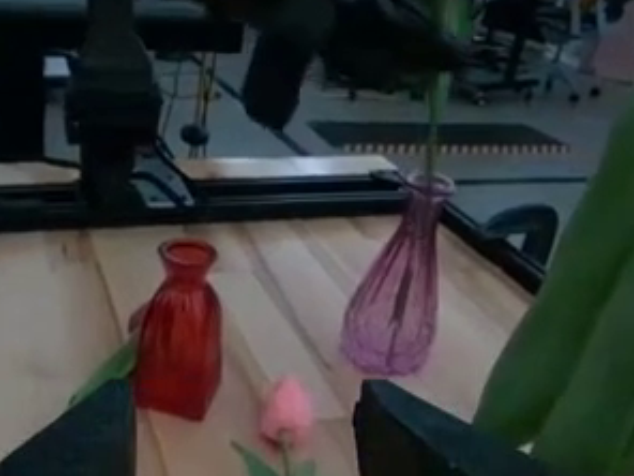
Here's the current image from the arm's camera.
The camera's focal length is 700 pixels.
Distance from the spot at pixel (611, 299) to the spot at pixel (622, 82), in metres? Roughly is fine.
5.41m

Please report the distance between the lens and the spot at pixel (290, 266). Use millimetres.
654mm

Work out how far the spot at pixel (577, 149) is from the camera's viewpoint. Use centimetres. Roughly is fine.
401cm

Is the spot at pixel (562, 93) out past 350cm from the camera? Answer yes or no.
yes

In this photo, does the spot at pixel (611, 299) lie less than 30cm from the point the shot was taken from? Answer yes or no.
yes

